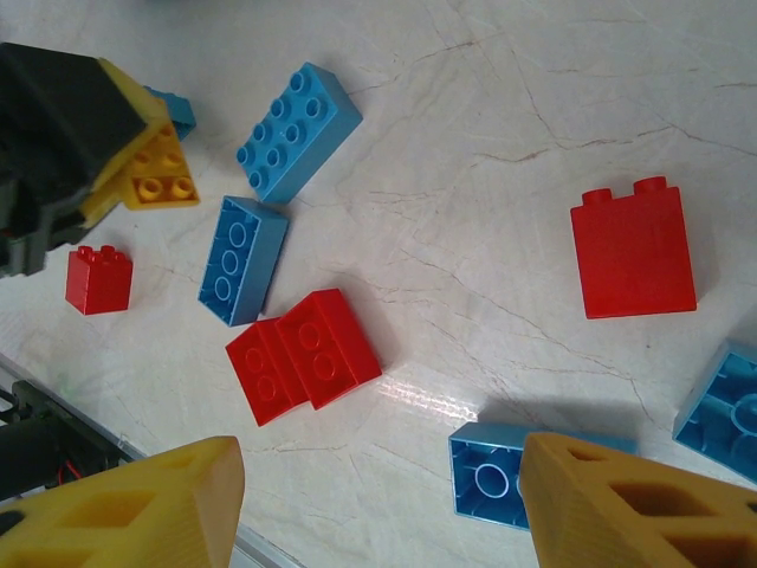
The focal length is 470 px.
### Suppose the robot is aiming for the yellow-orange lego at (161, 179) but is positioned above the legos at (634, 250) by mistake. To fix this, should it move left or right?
Left.

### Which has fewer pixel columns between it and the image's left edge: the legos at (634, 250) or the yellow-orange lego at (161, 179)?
The yellow-orange lego.

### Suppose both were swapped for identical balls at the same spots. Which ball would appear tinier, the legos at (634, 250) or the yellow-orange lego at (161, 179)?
The yellow-orange lego.

